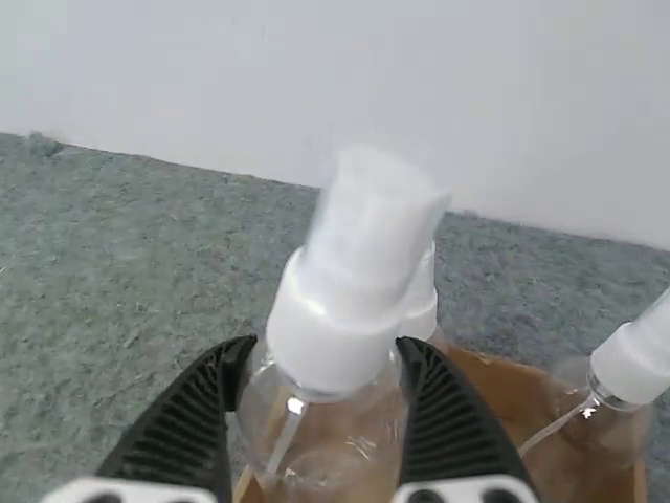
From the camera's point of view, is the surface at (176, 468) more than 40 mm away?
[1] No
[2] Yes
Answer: 2
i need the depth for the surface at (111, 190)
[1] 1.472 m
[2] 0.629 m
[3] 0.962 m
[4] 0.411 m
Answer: 4
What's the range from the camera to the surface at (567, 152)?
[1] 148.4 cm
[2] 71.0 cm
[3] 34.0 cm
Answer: 3
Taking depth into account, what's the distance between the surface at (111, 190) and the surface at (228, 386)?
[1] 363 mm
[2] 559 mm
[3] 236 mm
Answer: 1
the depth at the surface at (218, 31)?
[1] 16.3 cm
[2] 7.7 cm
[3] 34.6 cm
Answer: 3
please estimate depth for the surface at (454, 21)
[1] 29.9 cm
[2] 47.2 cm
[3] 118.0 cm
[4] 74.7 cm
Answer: 1
